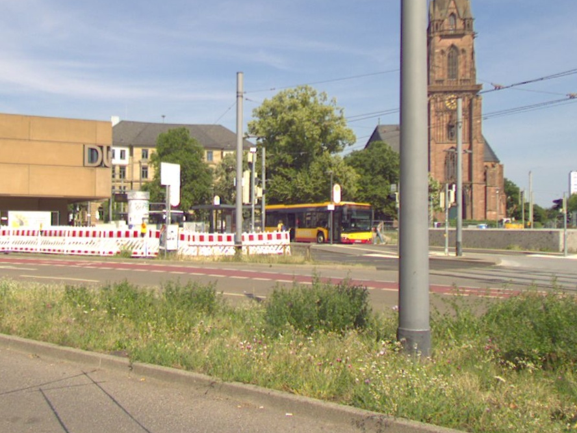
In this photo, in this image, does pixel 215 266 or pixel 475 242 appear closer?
pixel 215 266

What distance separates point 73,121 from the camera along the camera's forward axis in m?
38.4

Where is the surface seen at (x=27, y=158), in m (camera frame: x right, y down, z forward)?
(-15.50, -3.37, 36.97)

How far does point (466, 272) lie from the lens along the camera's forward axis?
22.5 m

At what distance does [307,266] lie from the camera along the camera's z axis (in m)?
21.9

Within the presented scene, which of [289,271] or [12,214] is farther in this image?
[12,214]

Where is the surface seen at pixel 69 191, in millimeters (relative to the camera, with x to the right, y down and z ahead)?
(-13329, -1474, 38180)

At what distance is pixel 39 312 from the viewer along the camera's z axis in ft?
28.0

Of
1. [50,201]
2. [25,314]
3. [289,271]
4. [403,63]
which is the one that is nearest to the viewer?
[403,63]

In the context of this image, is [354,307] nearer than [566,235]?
Yes

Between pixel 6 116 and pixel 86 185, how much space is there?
613 cm

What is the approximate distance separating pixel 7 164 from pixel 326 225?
21275 millimetres

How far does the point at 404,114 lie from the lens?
652 centimetres

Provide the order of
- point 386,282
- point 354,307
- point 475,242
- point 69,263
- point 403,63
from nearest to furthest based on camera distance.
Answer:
point 403,63 → point 354,307 → point 386,282 → point 69,263 → point 475,242

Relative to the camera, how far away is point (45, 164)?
3748cm

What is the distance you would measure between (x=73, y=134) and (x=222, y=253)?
52.1 ft

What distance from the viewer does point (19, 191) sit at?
36.7 m

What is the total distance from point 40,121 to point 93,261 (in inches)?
692

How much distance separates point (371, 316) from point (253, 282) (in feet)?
28.7

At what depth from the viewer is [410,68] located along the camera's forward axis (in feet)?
21.1

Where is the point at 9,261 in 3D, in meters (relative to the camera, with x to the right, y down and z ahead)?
(-10.82, 1.70, 24.10)

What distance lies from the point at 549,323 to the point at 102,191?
3555 cm

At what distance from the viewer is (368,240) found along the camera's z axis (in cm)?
4460
